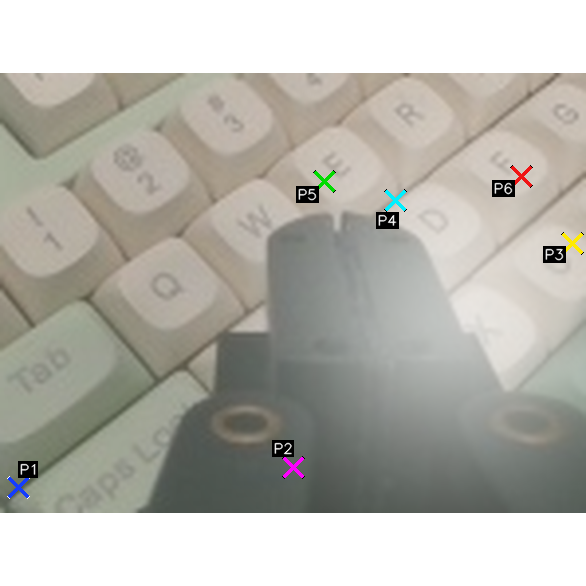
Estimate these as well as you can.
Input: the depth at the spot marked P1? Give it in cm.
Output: approx. 12.2 centimeters
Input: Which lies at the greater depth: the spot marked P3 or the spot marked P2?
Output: the spot marked P3
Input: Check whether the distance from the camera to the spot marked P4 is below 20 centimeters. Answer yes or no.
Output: yes
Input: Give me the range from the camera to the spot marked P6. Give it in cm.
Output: approx. 15.2 centimeters
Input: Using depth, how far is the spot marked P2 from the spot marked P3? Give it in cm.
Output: approx. 9.6 centimeters
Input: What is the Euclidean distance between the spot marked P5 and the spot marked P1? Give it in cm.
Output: approx. 7.0 centimeters
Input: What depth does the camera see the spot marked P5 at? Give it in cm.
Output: approx. 14.8 centimeters
